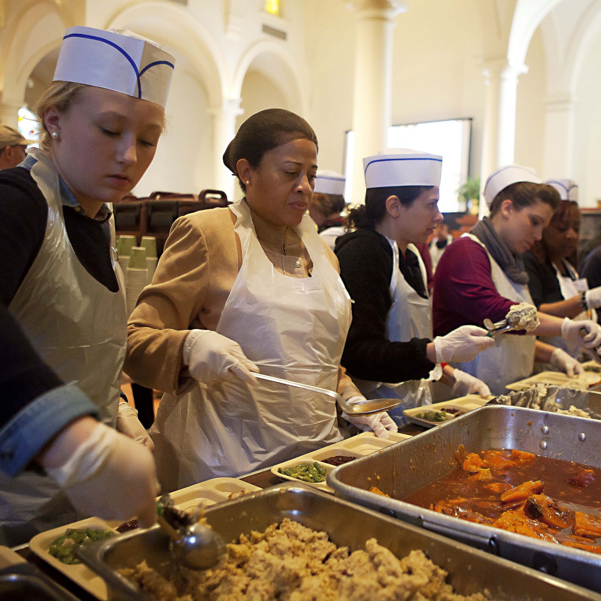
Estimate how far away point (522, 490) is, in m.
1.422
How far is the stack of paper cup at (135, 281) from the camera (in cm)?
271.1
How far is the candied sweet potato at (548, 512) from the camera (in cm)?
129.1
